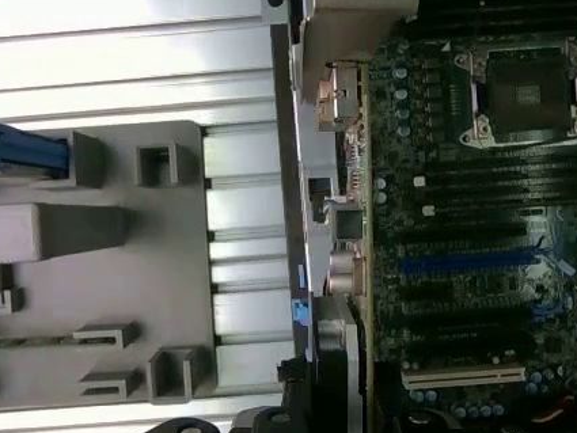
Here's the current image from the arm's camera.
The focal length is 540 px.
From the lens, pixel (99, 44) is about 16 inches away.
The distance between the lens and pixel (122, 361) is 16 inches.
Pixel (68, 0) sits 16 inches from the camera.
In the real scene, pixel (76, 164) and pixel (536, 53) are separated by 13 inches, point to point.
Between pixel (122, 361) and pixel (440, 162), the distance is 11 inches.
